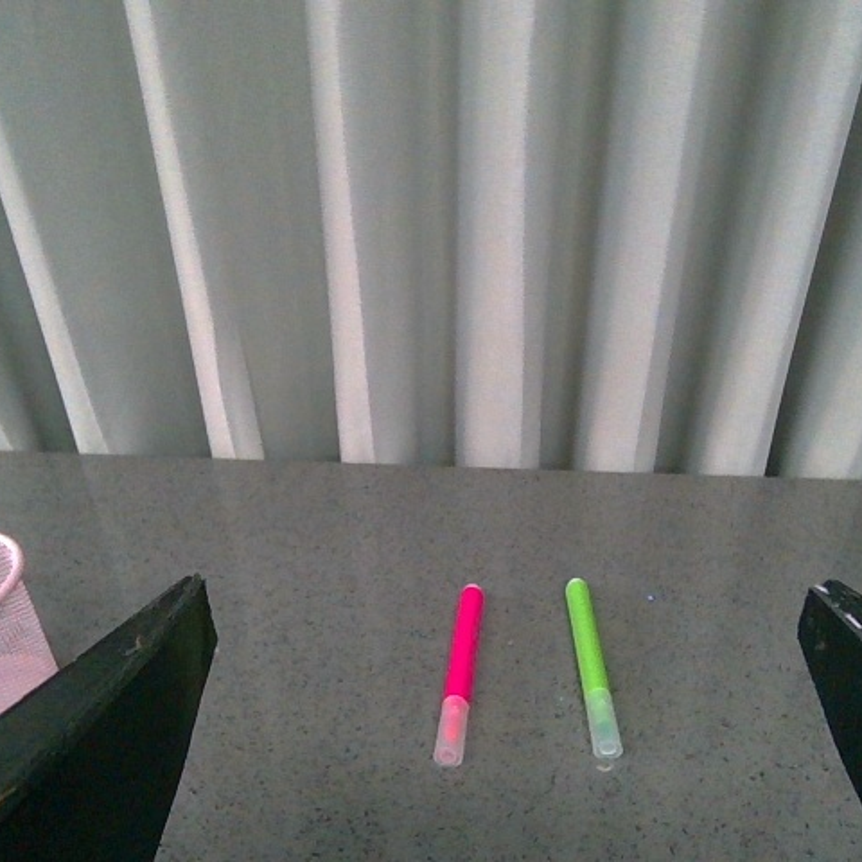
Projected onto the approach axis, the distance from the fingertips to the green marker comes to 9 inches.
In the camera picture, the vertical way to aim at the green marker is down.
Along the gripper's pointing direction, the pink pen lies ahead of the fingertips by 10 inches.
